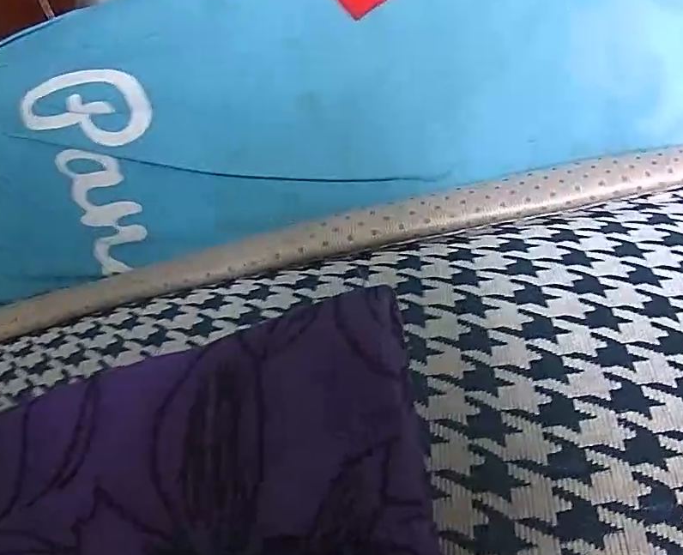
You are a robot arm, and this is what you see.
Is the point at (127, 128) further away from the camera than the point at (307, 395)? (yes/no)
Yes
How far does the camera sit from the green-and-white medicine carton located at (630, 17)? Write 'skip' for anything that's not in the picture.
skip
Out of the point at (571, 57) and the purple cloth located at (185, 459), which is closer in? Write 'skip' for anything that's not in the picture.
Pretty sure it's the purple cloth located at (185, 459).
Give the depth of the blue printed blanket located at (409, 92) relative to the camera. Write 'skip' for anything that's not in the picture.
Roughly 33.6 cm.
